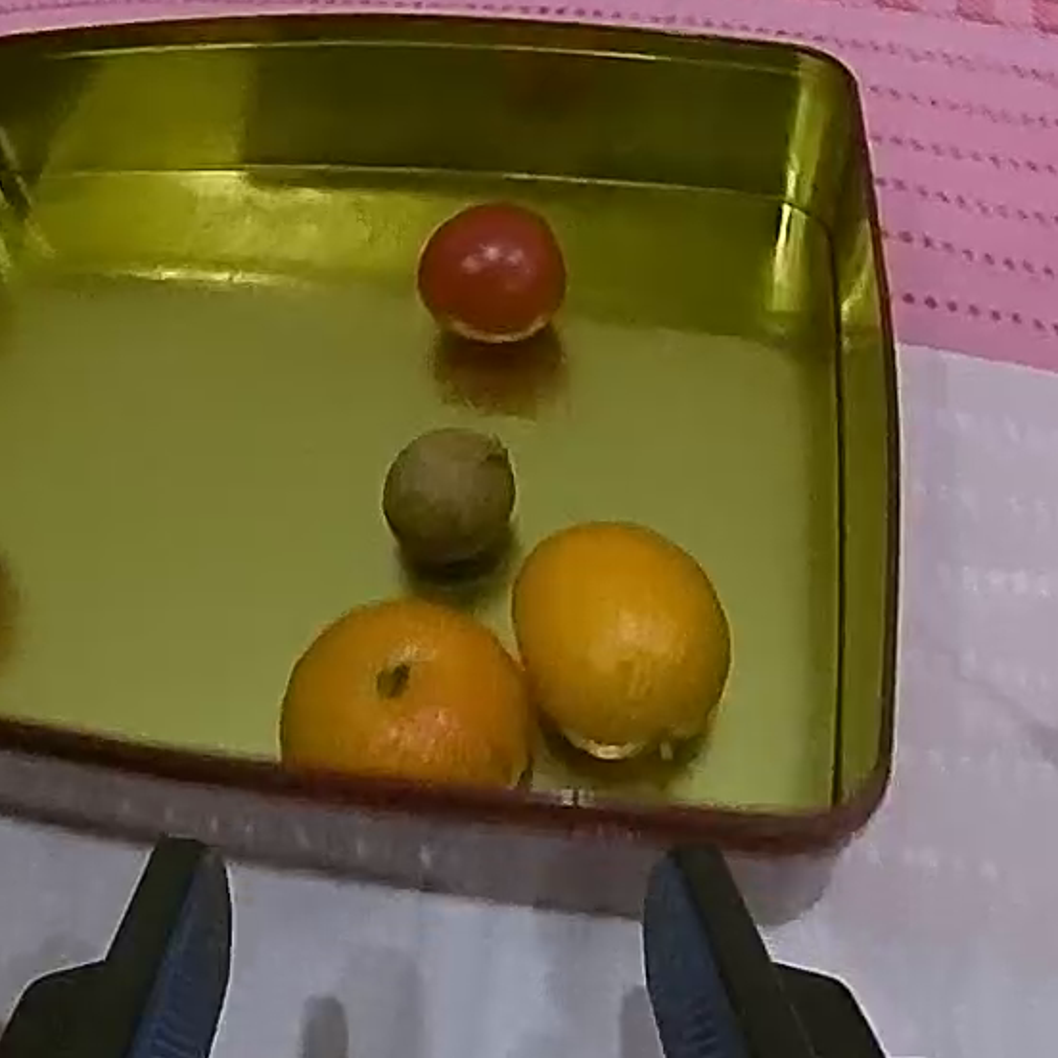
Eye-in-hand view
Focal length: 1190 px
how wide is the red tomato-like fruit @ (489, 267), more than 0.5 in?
Yes.
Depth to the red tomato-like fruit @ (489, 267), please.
The depth is 0.238 m.
